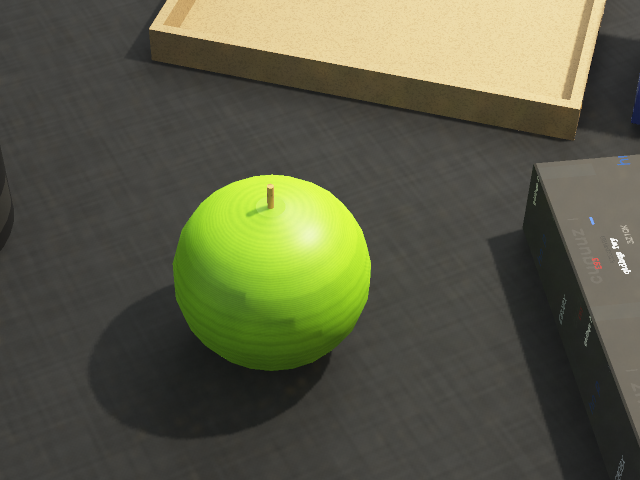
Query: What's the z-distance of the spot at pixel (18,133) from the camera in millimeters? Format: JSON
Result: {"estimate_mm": 610}
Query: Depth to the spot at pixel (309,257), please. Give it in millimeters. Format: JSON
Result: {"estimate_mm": 469}
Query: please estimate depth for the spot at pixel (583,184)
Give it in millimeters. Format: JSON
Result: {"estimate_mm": 533}
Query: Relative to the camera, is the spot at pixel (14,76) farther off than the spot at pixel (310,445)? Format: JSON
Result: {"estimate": true}
